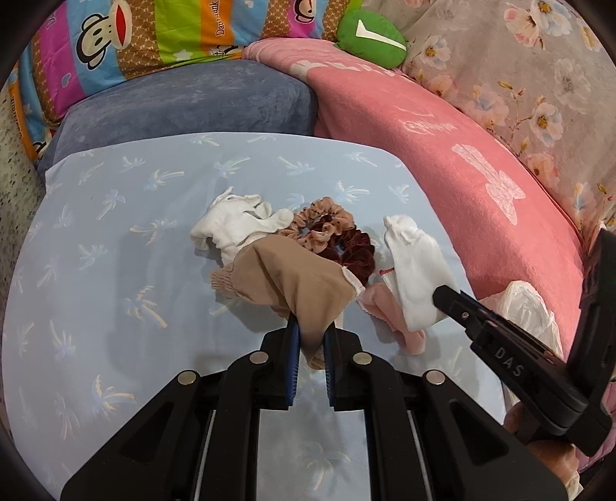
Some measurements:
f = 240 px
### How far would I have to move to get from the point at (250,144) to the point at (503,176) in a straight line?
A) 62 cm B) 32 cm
A

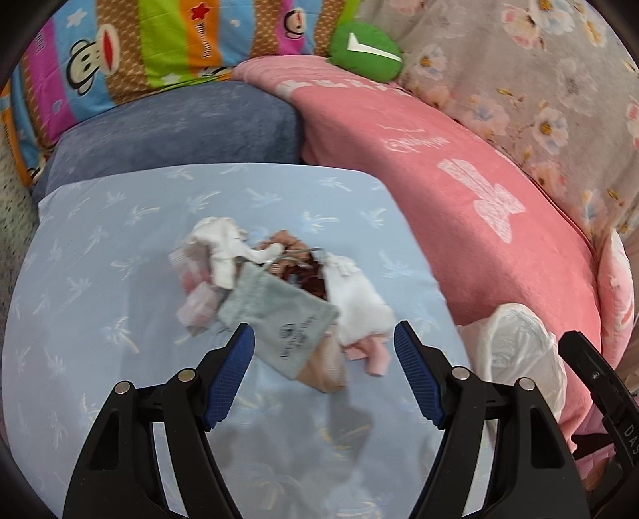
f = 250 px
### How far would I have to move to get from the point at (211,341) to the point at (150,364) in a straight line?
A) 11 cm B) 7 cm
B

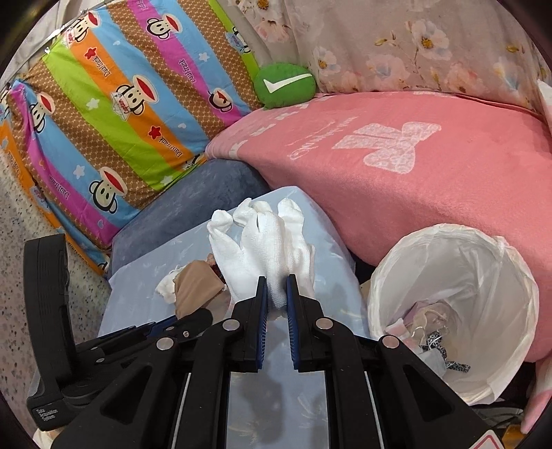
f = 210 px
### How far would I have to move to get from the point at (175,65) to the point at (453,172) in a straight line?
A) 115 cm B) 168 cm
A

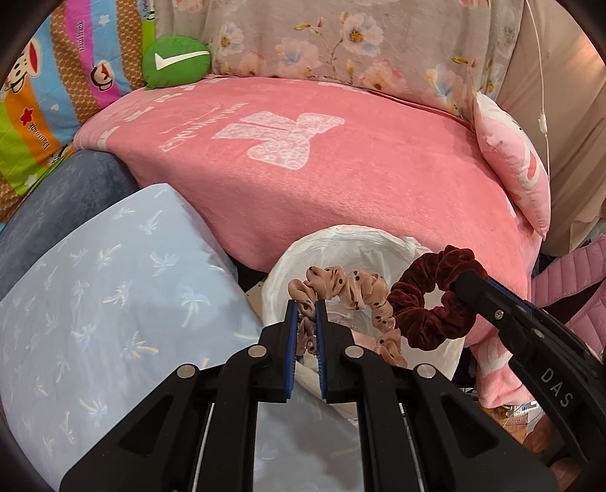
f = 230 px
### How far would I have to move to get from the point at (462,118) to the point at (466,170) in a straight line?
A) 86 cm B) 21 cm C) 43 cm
C

